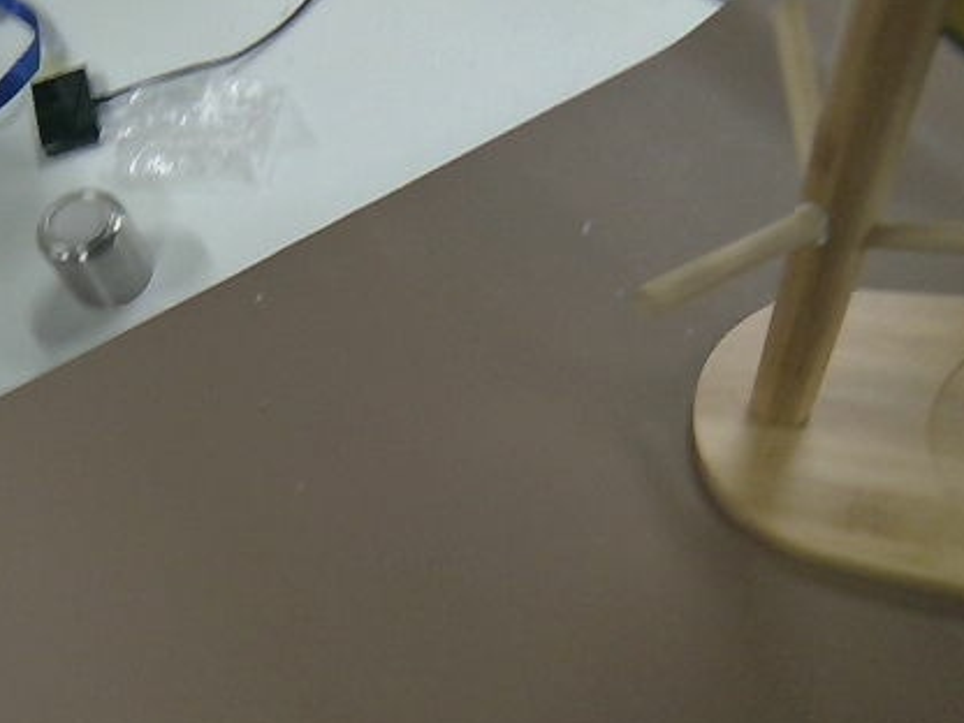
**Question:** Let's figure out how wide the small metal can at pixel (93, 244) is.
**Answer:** 5.7 cm

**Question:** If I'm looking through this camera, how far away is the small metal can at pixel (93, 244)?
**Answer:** 66.4 cm

